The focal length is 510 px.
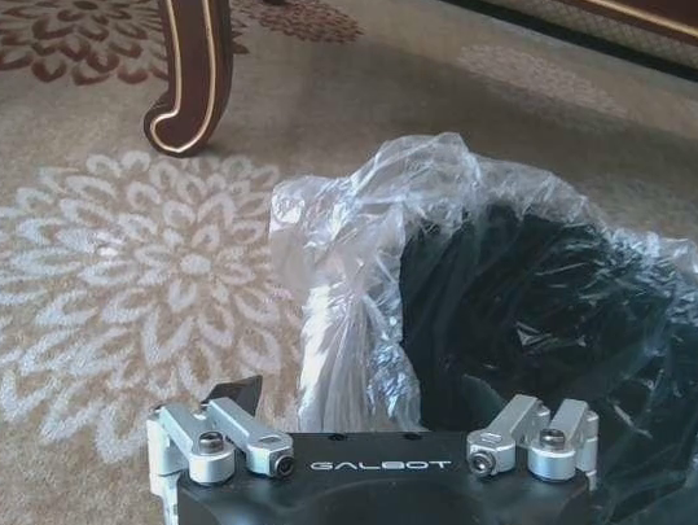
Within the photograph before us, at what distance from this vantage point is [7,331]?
0.403m

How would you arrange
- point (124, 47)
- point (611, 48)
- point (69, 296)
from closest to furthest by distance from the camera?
point (69, 296) < point (124, 47) < point (611, 48)

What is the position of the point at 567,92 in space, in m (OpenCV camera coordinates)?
(0.523, -0.406, 1.229)

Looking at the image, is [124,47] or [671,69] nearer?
[124,47]

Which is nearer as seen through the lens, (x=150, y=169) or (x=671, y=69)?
(x=150, y=169)

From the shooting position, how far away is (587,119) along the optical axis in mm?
1123

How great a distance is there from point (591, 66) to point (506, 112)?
605 millimetres

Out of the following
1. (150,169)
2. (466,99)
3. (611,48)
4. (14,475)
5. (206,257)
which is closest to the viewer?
(14,475)

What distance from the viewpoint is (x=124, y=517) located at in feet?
1.083

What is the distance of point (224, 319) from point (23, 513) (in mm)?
219

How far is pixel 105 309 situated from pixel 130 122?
12.55 inches

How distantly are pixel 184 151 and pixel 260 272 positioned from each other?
8.37 inches

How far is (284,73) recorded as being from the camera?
88.6 cm

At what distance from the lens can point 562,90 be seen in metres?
1.226

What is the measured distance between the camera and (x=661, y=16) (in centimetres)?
51.0

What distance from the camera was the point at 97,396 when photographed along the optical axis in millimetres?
385

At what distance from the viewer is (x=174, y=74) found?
1.914 ft

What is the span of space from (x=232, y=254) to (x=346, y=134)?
32.9 centimetres

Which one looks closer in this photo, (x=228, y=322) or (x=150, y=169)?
(x=228, y=322)

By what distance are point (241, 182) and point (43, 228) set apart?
23.0 centimetres

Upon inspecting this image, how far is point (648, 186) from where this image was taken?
0.953 meters

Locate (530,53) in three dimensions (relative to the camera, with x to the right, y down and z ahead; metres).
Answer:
(0.487, -0.561, 1.381)

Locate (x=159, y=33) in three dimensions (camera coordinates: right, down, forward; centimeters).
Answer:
(-33.1, -40.1, 88.2)
